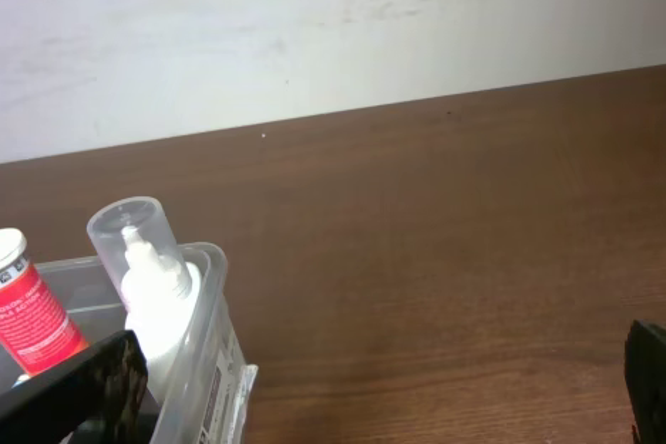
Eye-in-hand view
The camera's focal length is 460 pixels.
Question: What direction, left or right, puts the gripper in line with the white bottle? Answer in a sentence.
Answer: To bring the tool in line with the white bottle, nudge it left.

Question: Along the gripper's pointing direction, how far is the fingertip plane from the white bottle? Answer in a sentence.
Answer: Along where the gripper points, the separation between its tips and the white bottle is 9.3 cm.

